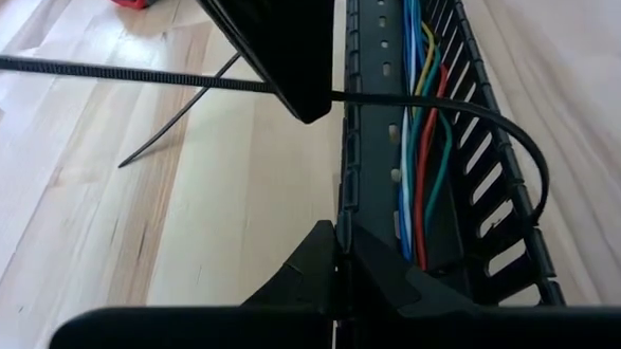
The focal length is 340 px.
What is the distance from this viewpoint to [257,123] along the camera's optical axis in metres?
0.22

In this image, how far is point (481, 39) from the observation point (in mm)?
226

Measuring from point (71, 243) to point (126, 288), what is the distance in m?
0.05

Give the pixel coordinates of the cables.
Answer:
(424, 141)

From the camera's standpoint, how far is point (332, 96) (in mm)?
125

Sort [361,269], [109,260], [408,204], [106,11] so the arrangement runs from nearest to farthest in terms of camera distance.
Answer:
[361,269] → [408,204] → [109,260] → [106,11]

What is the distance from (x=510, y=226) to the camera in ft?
0.38

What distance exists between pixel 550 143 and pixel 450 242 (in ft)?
0.27

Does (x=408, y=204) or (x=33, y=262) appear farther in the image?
(x=33, y=262)

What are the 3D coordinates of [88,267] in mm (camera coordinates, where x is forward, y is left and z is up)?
(182, 120, -50)

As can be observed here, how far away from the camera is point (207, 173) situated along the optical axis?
204mm

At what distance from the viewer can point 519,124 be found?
184mm

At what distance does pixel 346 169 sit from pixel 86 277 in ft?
0.51

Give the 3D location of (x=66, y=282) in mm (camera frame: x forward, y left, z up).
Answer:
(179, 130, -58)

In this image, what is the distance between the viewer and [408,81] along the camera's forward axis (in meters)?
0.20

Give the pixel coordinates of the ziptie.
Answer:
(124, 76)

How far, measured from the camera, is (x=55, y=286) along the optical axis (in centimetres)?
17.9

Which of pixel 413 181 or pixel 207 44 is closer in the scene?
pixel 413 181

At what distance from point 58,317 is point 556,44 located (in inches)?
12.63
